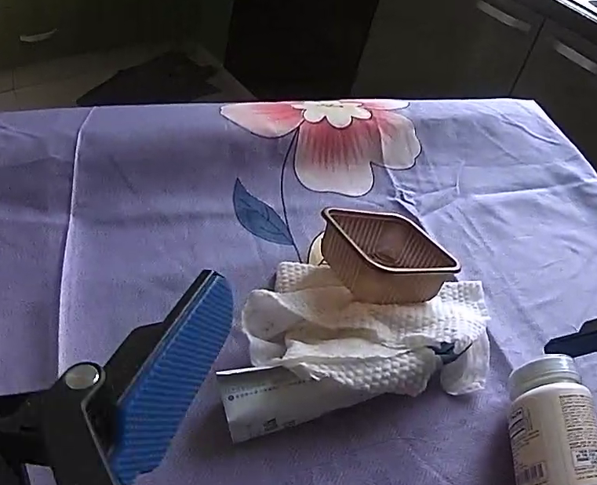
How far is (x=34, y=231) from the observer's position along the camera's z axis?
26.7cm

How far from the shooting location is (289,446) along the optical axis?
219 mm

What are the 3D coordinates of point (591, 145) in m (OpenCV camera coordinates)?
(0.544, -0.169, 0.771)

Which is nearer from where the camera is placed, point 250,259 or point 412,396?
point 412,396

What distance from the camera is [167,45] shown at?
175.4 cm

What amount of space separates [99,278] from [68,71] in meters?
1.626

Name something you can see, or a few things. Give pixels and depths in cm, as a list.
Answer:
- bottle (555, 440): 18.9 cm
- towel (363, 338): 23.8 cm

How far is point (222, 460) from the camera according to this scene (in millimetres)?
209

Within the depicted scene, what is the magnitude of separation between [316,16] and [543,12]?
0.657 meters

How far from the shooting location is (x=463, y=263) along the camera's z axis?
32.1cm

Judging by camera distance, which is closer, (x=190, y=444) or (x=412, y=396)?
(x=190, y=444)

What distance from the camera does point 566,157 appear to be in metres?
0.426

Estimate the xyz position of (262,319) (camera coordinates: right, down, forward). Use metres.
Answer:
(-0.019, 0.038, 0.239)

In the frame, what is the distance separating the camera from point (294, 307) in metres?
0.246

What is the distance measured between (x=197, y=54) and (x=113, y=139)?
1.636 meters

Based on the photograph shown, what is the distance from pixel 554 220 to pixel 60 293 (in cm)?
37.5

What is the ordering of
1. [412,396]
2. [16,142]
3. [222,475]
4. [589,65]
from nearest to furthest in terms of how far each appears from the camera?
[222,475] < [412,396] < [16,142] < [589,65]

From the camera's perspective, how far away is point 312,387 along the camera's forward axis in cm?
21.5
